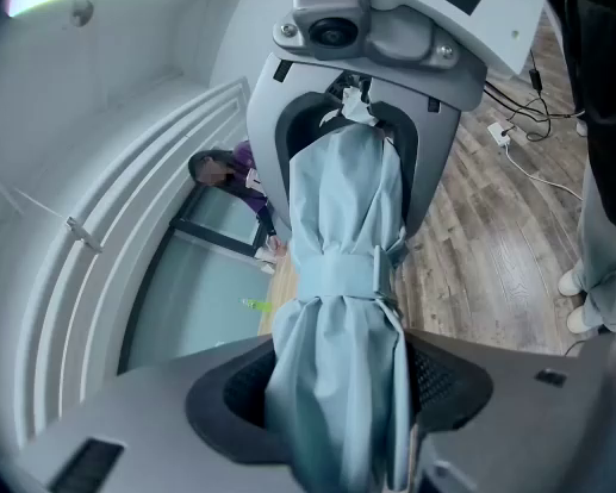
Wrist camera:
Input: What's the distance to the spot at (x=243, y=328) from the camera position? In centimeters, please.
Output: 163.7 cm
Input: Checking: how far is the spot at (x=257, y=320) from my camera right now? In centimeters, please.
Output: 172.5 cm
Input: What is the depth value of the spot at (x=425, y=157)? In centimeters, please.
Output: 7.8 cm
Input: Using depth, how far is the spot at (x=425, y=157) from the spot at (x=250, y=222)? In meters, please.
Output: 2.186 m
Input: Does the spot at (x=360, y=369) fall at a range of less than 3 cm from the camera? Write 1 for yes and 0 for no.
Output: 0
